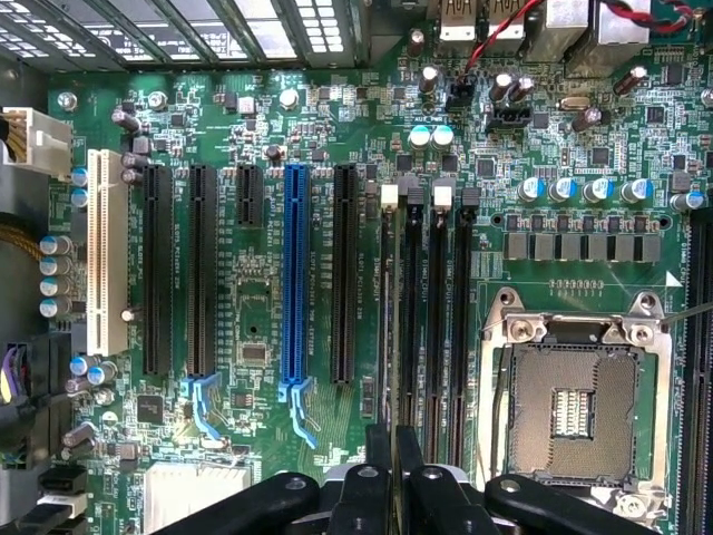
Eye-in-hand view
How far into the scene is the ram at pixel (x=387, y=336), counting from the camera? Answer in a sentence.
Measured from the camera, the ram at pixel (x=387, y=336) is 18.6 centimeters away.
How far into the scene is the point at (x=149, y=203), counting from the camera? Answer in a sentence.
Measured from the camera, the point at (x=149, y=203) is 18.3 centimeters away.
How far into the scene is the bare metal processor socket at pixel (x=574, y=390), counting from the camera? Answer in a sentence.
Measured from the camera, the bare metal processor socket at pixel (x=574, y=390) is 18.1 centimeters away.
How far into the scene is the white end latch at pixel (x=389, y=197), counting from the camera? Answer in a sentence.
Measured from the camera, the white end latch at pixel (x=389, y=197) is 16.7 centimeters away.
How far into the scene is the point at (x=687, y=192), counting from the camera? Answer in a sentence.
Measured from the camera, the point at (x=687, y=192) is 17.5 centimeters away.
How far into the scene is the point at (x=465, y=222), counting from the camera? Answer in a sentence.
Measured from the camera, the point at (x=465, y=222) is 17.3 centimeters away.
